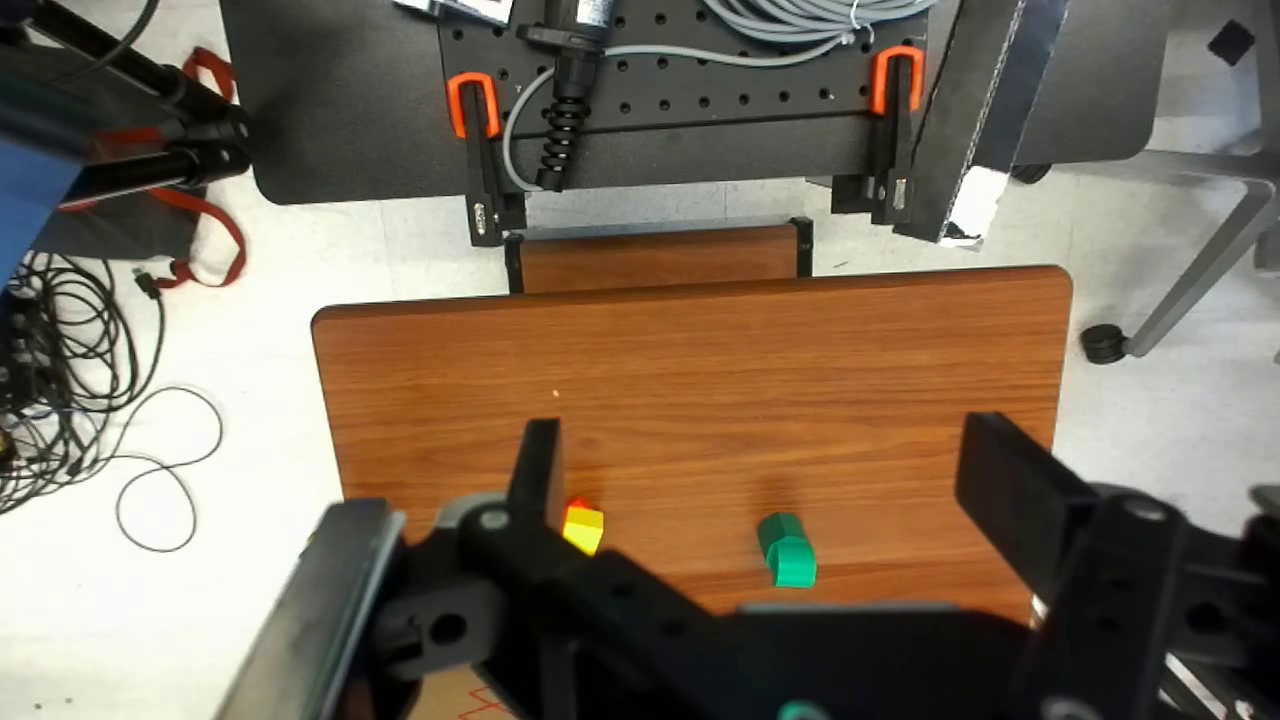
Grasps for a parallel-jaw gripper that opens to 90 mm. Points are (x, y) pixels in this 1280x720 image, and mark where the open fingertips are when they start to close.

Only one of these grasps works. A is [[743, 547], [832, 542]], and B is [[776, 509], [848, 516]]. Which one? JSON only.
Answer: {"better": "A", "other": "misses"}

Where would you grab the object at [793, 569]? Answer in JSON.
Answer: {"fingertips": [[753, 561], [822, 541]]}

